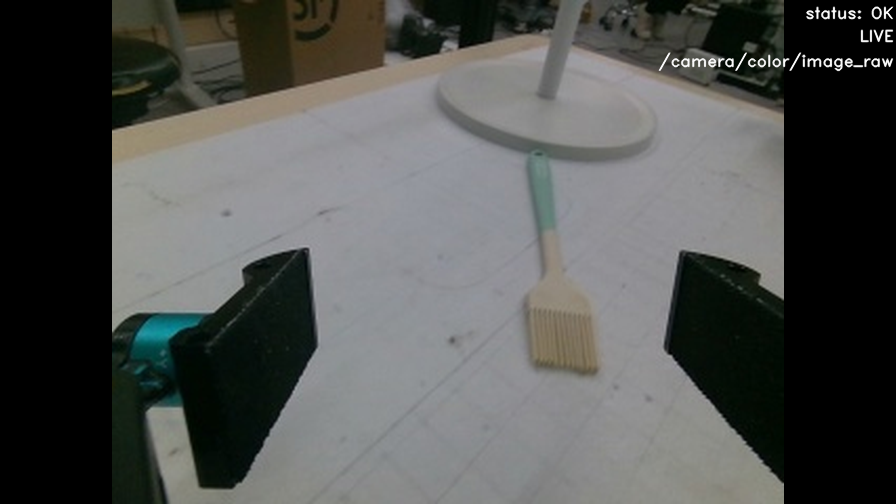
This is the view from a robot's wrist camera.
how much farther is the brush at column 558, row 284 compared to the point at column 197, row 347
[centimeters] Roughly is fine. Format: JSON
{"value_cm": 18}
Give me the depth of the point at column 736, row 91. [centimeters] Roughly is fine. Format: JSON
{"value_cm": 284}
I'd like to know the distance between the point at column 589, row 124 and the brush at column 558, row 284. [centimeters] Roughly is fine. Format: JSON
{"value_cm": 21}
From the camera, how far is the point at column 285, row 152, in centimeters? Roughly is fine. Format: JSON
{"value_cm": 32}
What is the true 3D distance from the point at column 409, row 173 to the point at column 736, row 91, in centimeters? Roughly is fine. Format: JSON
{"value_cm": 325}
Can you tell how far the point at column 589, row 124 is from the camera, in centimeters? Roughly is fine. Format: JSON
{"value_cm": 39}
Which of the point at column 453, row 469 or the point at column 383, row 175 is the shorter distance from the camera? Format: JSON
{"value": "point at column 453, row 469"}
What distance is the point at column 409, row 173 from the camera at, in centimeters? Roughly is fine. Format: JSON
{"value_cm": 32}
